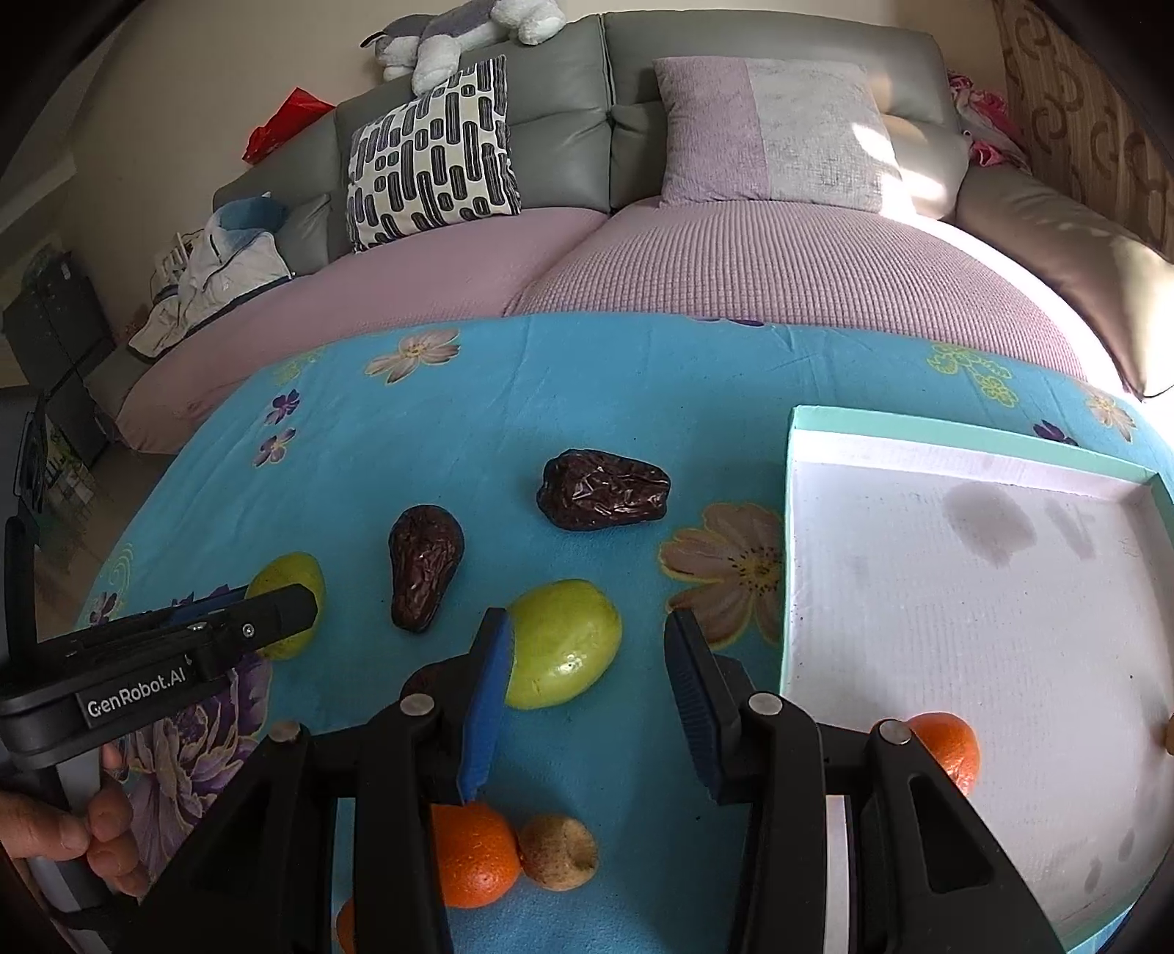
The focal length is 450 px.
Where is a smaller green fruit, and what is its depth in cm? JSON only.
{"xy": [565, 643], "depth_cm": 13.6}
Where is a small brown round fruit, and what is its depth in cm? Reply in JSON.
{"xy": [557, 851], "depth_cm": 9.7}
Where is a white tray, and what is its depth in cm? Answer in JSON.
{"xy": [954, 439], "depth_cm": 15.9}
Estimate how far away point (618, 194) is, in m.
0.740
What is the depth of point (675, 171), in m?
0.534
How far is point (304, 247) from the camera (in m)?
0.932
